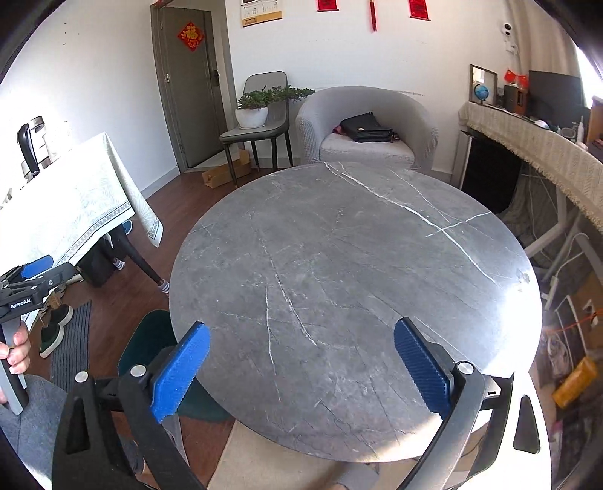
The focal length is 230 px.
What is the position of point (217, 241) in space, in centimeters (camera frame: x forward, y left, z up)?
(28.0, 10.6, 1.7)

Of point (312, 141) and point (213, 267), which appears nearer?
point (213, 267)

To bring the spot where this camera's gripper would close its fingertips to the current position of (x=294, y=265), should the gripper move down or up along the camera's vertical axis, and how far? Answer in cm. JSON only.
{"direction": "up", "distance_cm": 2.5}

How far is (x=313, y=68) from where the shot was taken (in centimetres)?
123.0

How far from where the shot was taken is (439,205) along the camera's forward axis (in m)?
0.31

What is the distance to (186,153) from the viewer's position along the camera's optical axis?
2.10m

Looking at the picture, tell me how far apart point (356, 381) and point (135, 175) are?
7.545 ft

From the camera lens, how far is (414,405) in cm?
12.2

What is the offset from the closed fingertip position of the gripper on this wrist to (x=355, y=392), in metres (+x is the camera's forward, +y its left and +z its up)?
(0.008, -0.037, -0.060)

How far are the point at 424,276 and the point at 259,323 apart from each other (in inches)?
6.49

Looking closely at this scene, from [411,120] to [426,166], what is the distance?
269mm

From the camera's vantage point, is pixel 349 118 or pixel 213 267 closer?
pixel 213 267

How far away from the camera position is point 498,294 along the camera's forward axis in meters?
0.18

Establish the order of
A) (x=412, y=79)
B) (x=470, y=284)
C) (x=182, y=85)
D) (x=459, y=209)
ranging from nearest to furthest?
1. (x=470, y=284)
2. (x=459, y=209)
3. (x=412, y=79)
4. (x=182, y=85)

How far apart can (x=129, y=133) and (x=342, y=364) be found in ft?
7.56

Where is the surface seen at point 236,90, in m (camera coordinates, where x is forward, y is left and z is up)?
(1.456, 0.511, 1.307)

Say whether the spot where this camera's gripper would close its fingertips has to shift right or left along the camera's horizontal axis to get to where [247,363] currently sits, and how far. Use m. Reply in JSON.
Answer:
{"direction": "left", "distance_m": 0.042}

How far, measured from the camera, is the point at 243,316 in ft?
0.64

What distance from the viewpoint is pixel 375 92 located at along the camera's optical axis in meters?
1.18

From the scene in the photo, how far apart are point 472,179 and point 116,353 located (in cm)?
216.3

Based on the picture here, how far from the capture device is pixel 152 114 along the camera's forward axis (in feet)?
5.17

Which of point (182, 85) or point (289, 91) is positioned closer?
point (289, 91)

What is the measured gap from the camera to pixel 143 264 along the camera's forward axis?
74.2cm

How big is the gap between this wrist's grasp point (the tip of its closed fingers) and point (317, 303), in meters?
0.07

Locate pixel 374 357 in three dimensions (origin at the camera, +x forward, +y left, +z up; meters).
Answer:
(0.156, -0.055, -0.078)

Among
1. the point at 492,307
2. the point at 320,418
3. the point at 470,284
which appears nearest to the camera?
the point at 320,418

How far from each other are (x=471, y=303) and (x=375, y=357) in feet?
0.38
